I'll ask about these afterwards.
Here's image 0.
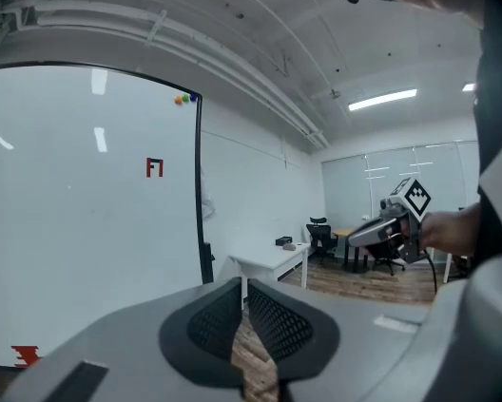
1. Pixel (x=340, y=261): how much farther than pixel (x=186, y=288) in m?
around 2.37 m
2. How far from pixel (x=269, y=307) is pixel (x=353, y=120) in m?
around 4.19 m
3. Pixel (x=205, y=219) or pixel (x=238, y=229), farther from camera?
pixel (x=238, y=229)
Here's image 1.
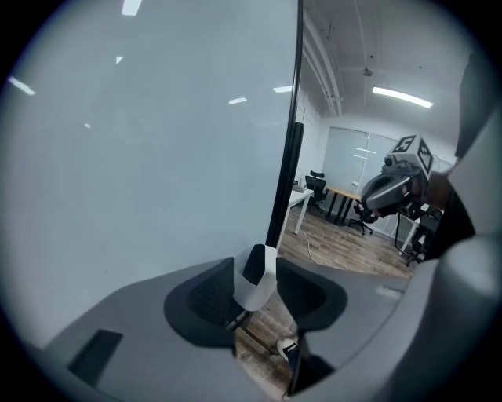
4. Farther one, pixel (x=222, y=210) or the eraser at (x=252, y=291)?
the eraser at (x=252, y=291)
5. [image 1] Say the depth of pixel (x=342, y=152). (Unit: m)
around 2.56 m
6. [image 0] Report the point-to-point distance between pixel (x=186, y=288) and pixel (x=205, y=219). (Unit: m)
around 0.25 m
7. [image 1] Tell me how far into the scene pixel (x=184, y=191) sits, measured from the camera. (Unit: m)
around 0.09 m
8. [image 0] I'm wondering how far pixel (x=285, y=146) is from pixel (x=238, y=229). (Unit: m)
around 1.95 m
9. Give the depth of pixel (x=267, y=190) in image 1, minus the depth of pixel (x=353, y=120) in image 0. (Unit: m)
-2.65 m
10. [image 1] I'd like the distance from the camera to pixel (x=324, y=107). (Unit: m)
around 2.52 m
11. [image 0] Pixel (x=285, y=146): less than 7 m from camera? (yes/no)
yes
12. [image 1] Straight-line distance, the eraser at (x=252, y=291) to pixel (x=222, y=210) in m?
around 0.13 m
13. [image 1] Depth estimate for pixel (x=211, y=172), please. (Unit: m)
around 0.10 m
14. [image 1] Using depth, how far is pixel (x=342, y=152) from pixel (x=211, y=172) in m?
around 3.69 m
